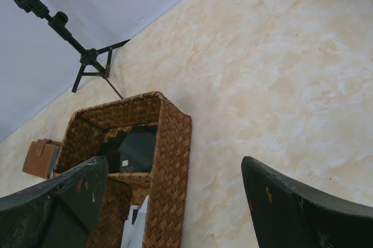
Question: Distance between end-effector fingertips and the dark card marked VIP at (134, 151)?
A: 75 cm
B: 22 cm
C: 33 cm
D: 50 cm
Answer: B: 22 cm

Question: camera to the card holder at (40, 158) distance pls
A: 73 cm
B: 48 cm
C: 111 cm
D: 32 cm
Answer: B: 48 cm

Question: Say whether the arm needs to shift left or right to align with the card holder at (40, 158).
A: left
B: right
Answer: A: left

